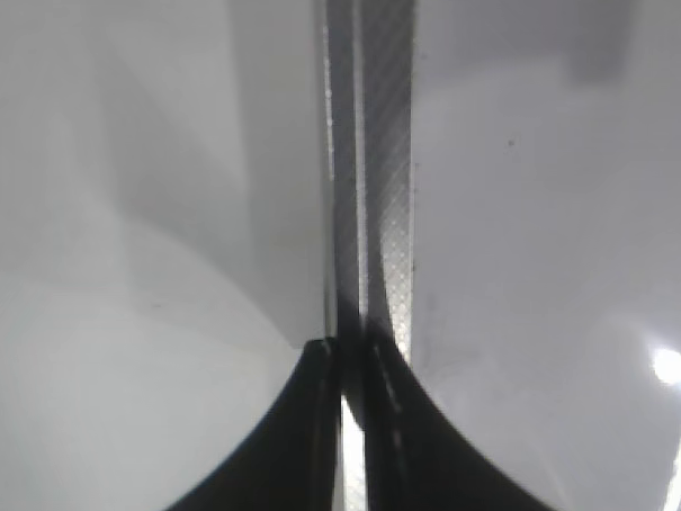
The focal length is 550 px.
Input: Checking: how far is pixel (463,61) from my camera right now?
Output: 10.7 centimeters.
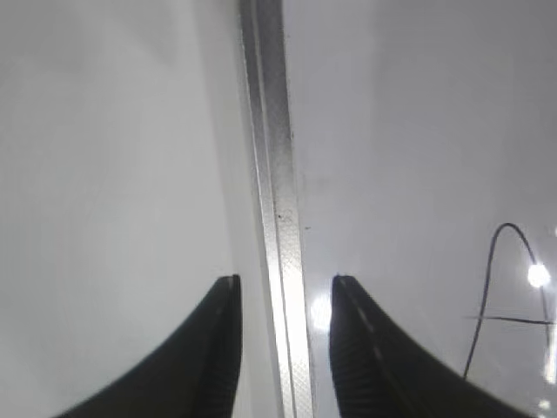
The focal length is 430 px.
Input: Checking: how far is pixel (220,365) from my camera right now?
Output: 8.4 centimeters.
